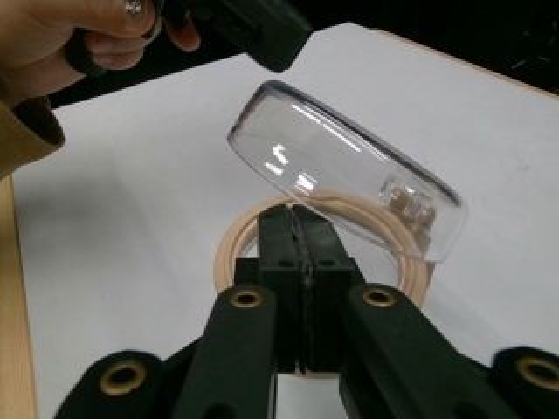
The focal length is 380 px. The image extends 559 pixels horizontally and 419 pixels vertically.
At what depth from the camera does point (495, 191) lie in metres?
0.302

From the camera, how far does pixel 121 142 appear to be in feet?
1.220

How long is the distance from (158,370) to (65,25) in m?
0.188

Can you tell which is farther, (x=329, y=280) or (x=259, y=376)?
(x=329, y=280)

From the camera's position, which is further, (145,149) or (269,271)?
(145,149)

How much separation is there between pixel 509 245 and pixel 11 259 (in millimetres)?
354

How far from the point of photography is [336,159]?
0.119 meters

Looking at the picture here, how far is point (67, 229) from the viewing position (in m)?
0.288

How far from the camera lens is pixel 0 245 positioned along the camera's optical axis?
0.280m

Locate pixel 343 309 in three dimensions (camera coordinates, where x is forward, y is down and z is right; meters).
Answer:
(0.073, 0.019, 0.012)

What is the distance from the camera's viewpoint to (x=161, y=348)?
217 mm

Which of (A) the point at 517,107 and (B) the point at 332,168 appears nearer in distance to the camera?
(B) the point at 332,168

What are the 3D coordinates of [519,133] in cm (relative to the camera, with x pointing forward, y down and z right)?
(35.6, -6.9, 21.8)

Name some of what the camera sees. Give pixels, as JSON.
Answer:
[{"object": "clear lid", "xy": [343, 178]}]

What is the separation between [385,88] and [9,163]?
0.367 meters

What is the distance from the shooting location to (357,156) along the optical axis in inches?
4.68

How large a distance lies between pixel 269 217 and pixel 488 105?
37.2 centimetres

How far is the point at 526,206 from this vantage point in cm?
28.9
